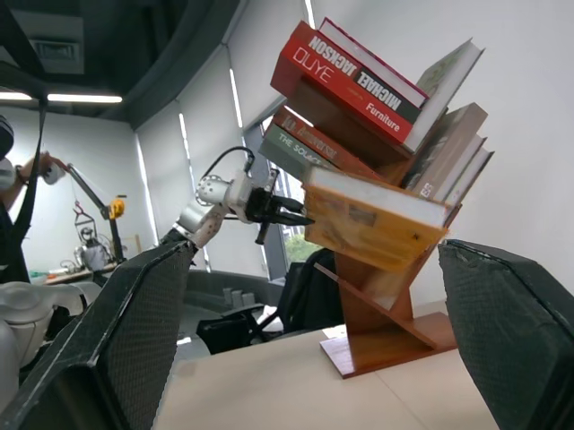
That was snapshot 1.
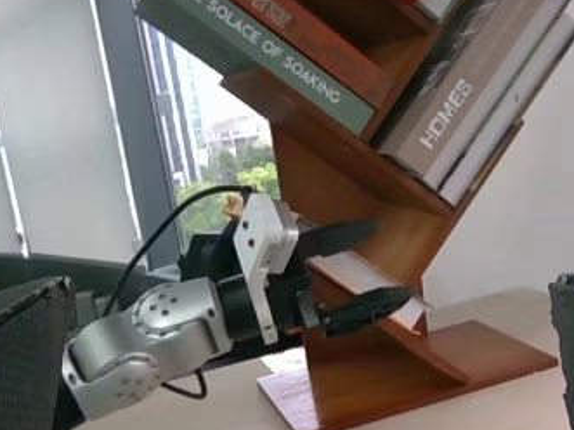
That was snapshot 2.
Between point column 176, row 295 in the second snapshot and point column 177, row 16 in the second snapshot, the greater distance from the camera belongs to point column 177, row 16 in the second snapshot.
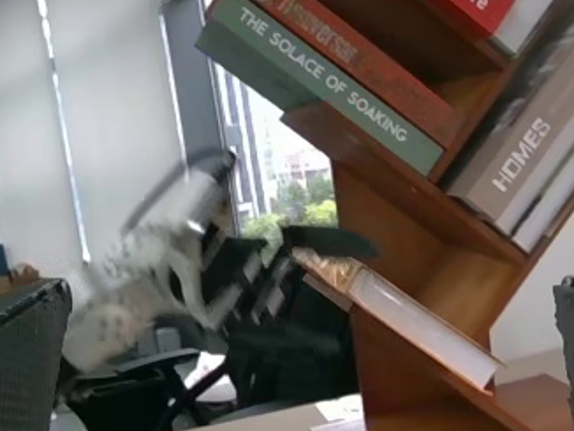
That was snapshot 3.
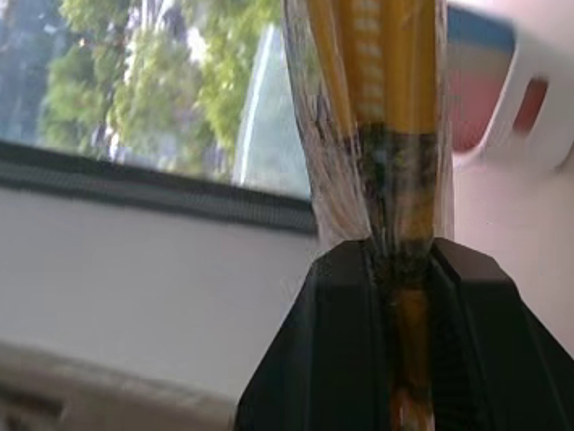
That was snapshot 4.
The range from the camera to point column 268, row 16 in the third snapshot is 54 cm.
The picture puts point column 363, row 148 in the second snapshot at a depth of 60 cm.
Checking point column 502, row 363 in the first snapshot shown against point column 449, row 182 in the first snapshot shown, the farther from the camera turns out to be point column 449, row 182 in the first snapshot shown.
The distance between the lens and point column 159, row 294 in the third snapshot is 46 cm.
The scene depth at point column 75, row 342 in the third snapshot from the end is 45 cm.
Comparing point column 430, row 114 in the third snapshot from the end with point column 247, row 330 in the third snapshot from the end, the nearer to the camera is point column 247, row 330 in the third snapshot from the end.
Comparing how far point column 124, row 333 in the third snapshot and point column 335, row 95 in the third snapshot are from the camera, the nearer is point column 124, row 333 in the third snapshot.
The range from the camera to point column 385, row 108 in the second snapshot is 61 cm.
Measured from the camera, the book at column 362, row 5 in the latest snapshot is 8 cm away.
